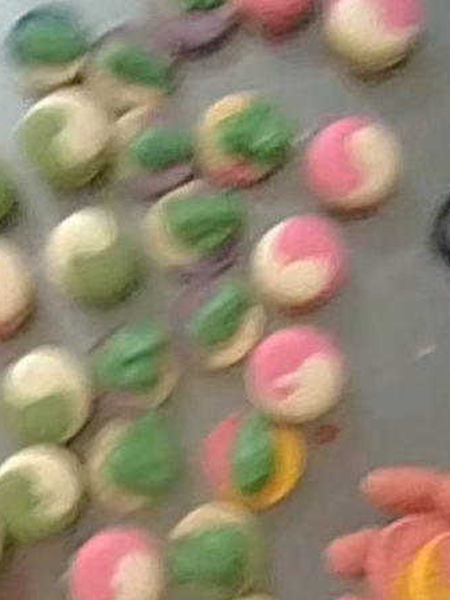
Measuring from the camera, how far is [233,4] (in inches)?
18.23

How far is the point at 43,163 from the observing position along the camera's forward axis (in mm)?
449

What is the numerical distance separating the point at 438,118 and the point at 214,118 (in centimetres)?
9.7

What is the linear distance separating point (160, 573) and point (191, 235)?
0.139 metres

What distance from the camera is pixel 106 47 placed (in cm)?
46.3

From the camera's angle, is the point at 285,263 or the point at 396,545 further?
the point at 285,263

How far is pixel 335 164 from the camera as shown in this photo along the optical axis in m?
0.445

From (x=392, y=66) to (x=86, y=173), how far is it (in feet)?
0.459

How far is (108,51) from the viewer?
18.21 inches

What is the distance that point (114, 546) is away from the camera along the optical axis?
0.424 m

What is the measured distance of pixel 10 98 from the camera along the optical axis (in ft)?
1.534

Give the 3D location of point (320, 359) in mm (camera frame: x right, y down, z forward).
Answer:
(38, 24, 433)

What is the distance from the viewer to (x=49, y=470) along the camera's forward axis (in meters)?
0.426

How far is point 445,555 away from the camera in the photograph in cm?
34.9

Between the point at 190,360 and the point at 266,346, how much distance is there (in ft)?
0.106

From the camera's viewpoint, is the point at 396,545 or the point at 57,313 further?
the point at 57,313

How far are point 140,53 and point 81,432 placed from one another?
0.535ft

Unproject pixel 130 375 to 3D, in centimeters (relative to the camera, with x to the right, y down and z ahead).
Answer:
(-3.9, 3.1, 44.0)

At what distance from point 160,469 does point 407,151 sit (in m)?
0.174

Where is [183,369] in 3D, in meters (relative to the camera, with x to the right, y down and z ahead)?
(-0.018, 0.029, 0.447)
